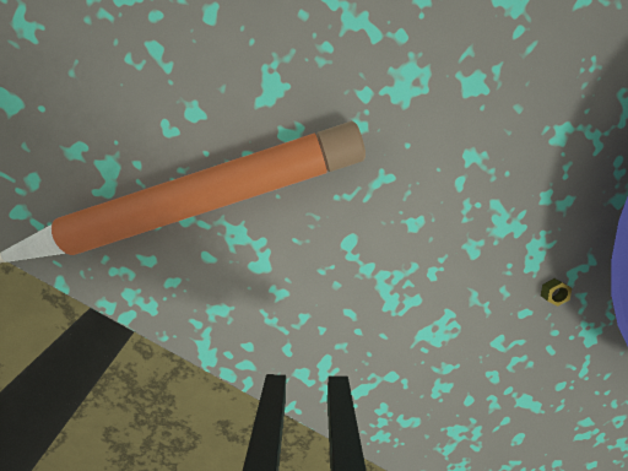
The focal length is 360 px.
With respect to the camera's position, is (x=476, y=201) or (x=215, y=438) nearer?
(x=476, y=201)

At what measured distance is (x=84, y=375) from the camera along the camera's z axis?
515 mm

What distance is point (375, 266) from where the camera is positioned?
148mm

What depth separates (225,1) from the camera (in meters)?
0.116

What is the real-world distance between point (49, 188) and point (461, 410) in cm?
20.1

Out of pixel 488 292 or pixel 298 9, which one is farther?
pixel 488 292

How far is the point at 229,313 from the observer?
0.151 metres

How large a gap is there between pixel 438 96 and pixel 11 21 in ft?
0.469

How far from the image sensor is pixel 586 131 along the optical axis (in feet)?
0.445

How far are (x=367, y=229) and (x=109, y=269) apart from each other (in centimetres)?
10.3

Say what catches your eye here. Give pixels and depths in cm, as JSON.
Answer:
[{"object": "nut", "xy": [559, 296], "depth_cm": 15.5}, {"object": "marker", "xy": [195, 194], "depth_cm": 12.1}]

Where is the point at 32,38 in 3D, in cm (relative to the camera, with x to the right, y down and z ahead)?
(-9.1, -6.4, 11.7)

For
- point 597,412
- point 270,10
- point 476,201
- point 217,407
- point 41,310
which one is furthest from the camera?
point 217,407

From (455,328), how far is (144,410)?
3.688 feet

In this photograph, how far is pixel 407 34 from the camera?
122mm

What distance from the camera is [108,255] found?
141 mm

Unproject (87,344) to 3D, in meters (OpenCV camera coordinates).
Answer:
(-0.346, 0.166, 0.551)

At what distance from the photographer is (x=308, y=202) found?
0.454ft
